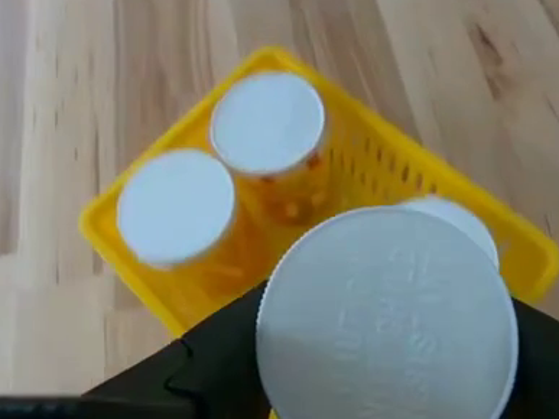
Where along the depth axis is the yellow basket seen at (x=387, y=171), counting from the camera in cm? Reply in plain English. The depth of the yellow basket seen at (x=387, y=171) is 20.6 centimeters.
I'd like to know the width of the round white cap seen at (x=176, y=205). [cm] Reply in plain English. A grasp on the round white cap seen at (x=176, y=205) requires a jaw opening of about 4.4 centimeters.
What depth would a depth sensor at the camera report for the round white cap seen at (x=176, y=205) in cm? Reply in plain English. Measured from the camera, the round white cap seen at (x=176, y=205) is 17.1 centimeters away.
